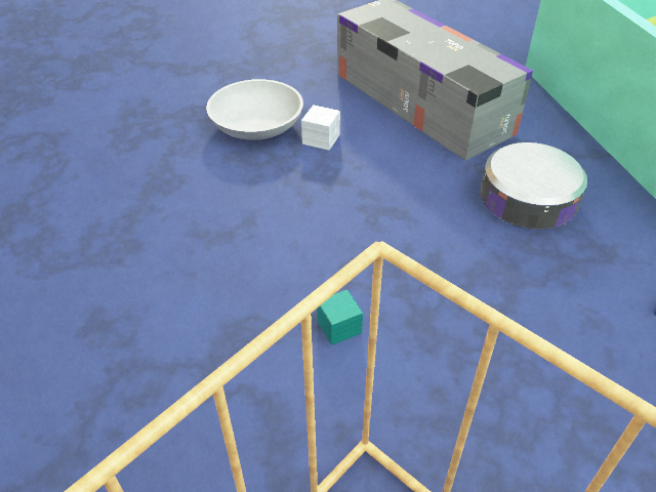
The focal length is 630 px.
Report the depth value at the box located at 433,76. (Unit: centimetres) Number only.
59
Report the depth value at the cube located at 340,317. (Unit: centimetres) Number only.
43
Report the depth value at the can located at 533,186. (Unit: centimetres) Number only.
52
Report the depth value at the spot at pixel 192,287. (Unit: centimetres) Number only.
49
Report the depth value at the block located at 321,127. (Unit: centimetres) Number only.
60
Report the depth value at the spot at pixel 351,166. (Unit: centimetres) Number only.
59
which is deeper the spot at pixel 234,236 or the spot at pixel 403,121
spot at pixel 403,121
